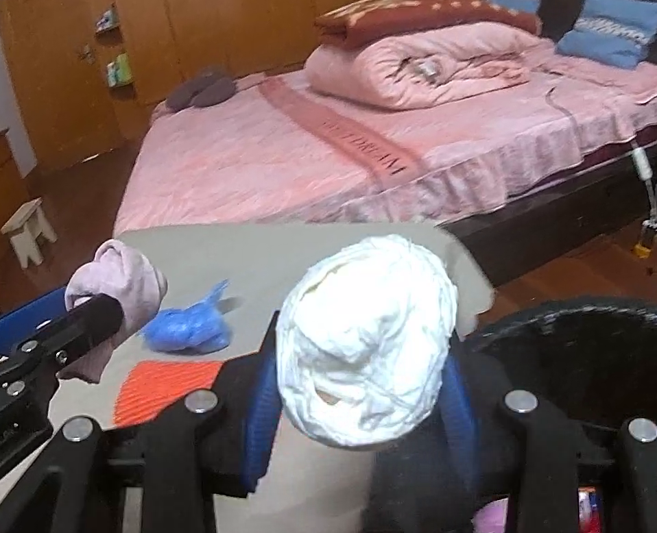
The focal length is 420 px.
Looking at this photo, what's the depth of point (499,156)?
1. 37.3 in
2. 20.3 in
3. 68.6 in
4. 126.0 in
1
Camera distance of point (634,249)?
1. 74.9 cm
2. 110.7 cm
2
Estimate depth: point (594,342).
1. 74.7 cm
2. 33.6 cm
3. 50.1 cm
2
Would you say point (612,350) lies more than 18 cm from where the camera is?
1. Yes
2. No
1
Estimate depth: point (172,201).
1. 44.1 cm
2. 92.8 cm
2
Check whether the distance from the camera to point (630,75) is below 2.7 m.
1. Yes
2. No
1
